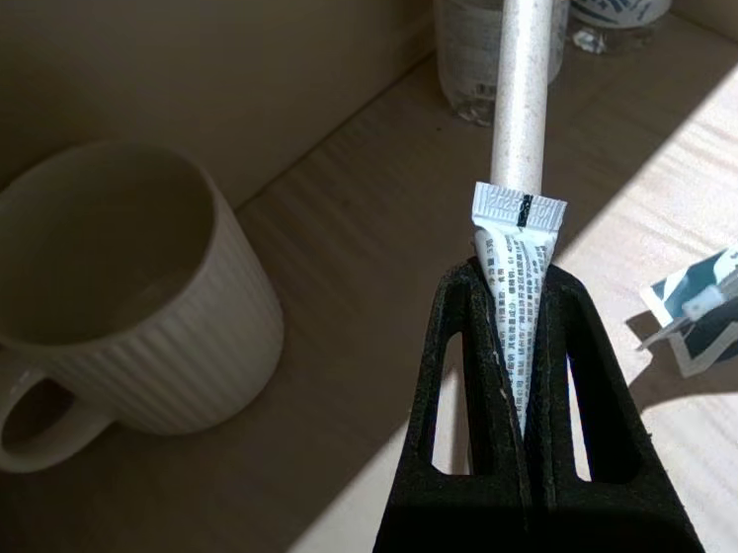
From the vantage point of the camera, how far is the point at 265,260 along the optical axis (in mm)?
342

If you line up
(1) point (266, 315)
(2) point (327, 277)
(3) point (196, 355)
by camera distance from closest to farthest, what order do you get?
(3) point (196, 355) → (1) point (266, 315) → (2) point (327, 277)

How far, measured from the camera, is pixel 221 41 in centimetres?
29.5

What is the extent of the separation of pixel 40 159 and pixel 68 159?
0.018 meters

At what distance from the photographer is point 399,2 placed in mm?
357

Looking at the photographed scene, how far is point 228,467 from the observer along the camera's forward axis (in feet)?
0.942

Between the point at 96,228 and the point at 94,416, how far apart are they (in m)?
0.078

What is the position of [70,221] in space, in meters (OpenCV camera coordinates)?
(-0.118, -0.021, 0.274)

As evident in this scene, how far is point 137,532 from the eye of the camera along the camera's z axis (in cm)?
27.9

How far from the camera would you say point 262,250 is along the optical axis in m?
0.345

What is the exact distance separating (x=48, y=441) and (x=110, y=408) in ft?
0.093

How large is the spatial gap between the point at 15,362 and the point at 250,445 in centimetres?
9.7

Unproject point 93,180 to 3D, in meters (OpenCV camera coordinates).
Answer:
(-0.107, -0.037, 0.269)

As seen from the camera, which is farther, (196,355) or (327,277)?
(327,277)

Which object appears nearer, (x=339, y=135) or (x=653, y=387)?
(x=653, y=387)

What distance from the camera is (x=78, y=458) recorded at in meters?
0.300

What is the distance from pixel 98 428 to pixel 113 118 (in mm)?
127

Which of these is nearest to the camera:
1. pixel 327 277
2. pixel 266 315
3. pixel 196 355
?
pixel 196 355

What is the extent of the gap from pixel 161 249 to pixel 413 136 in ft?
0.492

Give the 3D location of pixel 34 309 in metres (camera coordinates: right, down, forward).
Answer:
(-0.128, 0.013, 0.266)

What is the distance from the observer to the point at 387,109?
1.262ft

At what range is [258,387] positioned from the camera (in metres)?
0.294

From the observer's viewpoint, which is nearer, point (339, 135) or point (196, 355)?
point (196, 355)
